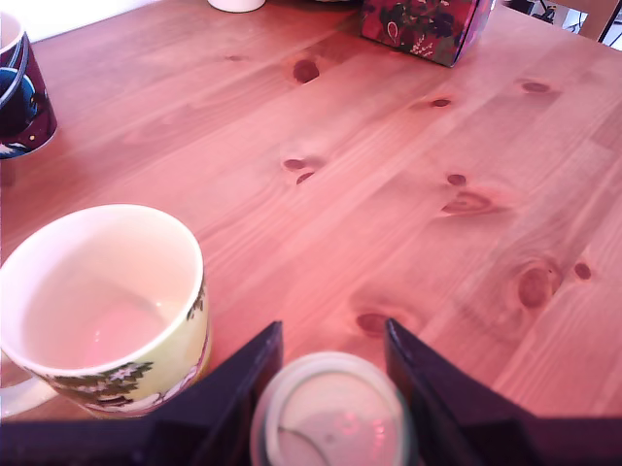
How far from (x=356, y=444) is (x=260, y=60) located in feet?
1.40

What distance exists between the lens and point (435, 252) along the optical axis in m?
0.30

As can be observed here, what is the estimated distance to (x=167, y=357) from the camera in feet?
0.58

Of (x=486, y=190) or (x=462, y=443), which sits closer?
(x=462, y=443)

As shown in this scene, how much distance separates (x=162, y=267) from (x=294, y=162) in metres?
0.16

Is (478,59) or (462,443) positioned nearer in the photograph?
(462,443)

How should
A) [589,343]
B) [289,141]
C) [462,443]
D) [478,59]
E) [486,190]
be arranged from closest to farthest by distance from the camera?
[462,443], [589,343], [486,190], [289,141], [478,59]

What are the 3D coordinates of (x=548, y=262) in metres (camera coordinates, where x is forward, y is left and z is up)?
(0.301, -0.160, -0.018)

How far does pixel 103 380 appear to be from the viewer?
0.534 feet

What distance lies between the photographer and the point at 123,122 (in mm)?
370

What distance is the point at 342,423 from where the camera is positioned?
87 millimetres

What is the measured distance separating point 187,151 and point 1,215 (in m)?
0.13

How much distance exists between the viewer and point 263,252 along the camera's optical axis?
292 millimetres

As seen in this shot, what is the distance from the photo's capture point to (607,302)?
0.928 feet

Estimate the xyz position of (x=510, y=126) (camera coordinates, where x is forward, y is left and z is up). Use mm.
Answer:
(400, -179, 100)

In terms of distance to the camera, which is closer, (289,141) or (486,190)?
(486,190)

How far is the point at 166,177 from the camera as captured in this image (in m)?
0.33

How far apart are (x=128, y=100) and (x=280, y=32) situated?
192 millimetres

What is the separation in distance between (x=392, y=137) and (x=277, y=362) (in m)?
0.30

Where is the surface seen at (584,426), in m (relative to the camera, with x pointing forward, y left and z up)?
(0.053, -0.033, -0.023)

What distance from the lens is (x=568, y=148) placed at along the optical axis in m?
0.39

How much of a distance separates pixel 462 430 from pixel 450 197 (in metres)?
0.28

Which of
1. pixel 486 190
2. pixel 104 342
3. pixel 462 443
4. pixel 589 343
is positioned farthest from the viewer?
pixel 486 190
